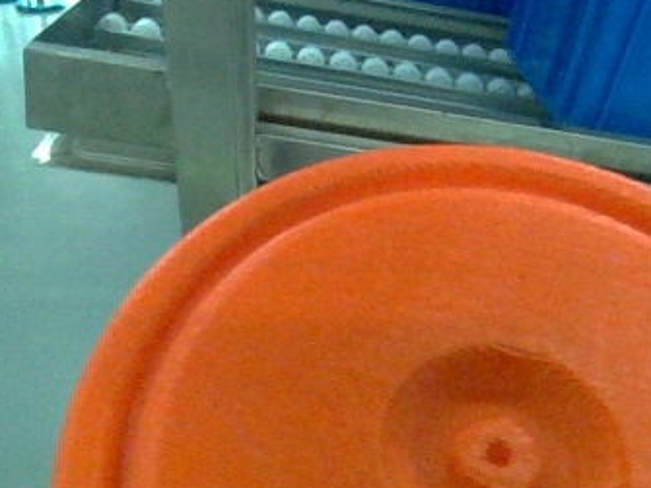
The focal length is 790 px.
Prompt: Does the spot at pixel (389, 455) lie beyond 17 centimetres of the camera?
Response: no

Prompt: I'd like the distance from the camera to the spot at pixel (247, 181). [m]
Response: about 0.661 metres

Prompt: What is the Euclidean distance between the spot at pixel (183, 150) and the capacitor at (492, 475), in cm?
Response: about 59.5 centimetres

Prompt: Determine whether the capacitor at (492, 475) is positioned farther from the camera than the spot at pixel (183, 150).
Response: no

